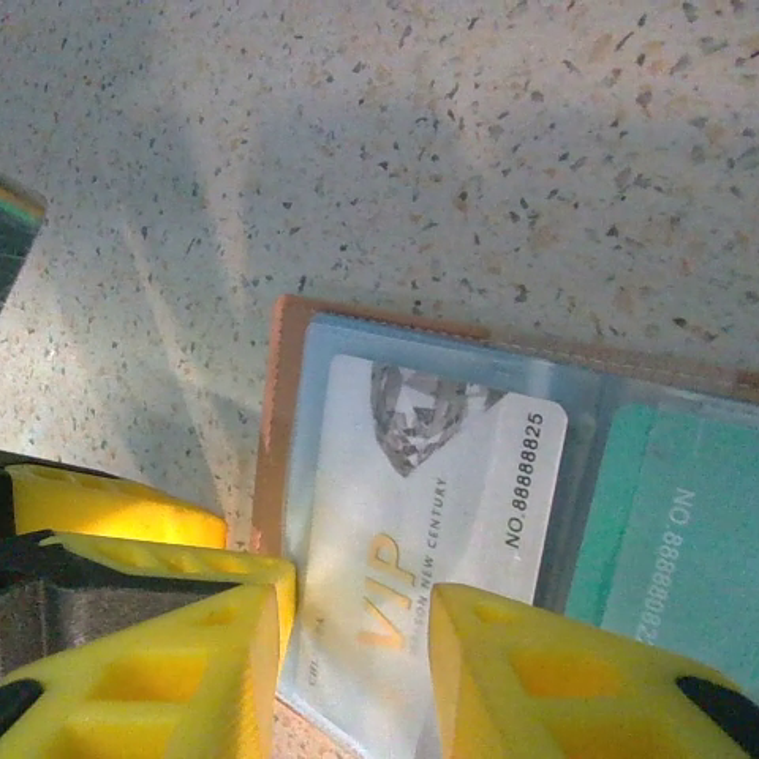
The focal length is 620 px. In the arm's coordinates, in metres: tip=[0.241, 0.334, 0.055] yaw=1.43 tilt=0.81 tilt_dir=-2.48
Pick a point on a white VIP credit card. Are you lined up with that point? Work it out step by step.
White VIP credit card: at (445, 476)
Spot straight below the gripper: (467, 569)
Offset right in the image ≈ -0.005 m
Offset up in the image ≈ 0.018 m
Image right, in the arm's axes = (cos(yaw), sin(yaw)) = (cos(1.43), sin(1.43)) = (0.140, 0.990)
Image up, in the arm's axes = (-sin(yaw), cos(yaw)) = (-0.990, 0.140)
Move = offset right * image right + offset up * image up = -0.005 * (0.140, 0.990) + 0.018 * (-0.990, 0.140) = (-0.019, -0.002) m
New position = tip + move = (0.241, 0.334) + (-0.019, -0.002) = (0.222, 0.332) m
Length of the move = sqrt((-0.019)^2 + (-0.002)^2) = 0.019 m
Lined up (within 0.02 m)? 0.019 < 0.02, so yes
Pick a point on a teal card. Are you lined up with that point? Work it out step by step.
Teal card: at (721, 539)
Spot straight below the gripper: (467, 569)
Offset right in the image ≈ 0.044 m
Offset up in the image ≈ 0.009 m
Image right, in the arm's axes = (cos(yaw), sin(yaw)) = (cos(1.43), sin(1.43)) = (0.140, 0.990)
Image up, in the arm's axes = (-sin(yaw), cos(yaw)) = (-0.990, 0.140)
Move = offset right * image right + offset up * image up = 0.044 * (0.140, 0.990) + 0.009 * (-0.990, 0.140) = (-0.003, 0.045) m
New position = tip + move = (0.241, 0.334) + (-0.003, 0.045) = (0.238, 0.379) m
Length of the move = sqrt((-0.003)^2 + 0.045^2) = 0.045 m
Lined up (within 0.02 m)? 0.045 >= 0.02, so no
